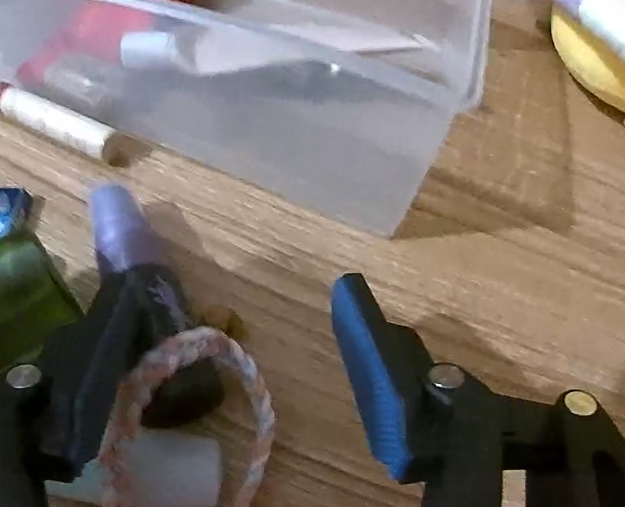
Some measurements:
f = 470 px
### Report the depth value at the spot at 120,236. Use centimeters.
14.3 cm

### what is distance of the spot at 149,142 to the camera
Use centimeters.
19.2 cm

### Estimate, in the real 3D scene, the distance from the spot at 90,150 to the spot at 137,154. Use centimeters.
2.1 cm

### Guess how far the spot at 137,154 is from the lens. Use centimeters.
18.8 cm

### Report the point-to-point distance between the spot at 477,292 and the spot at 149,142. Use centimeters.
14.9 cm

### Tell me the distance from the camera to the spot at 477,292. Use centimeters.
17.2 cm

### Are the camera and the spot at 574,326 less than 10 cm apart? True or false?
false

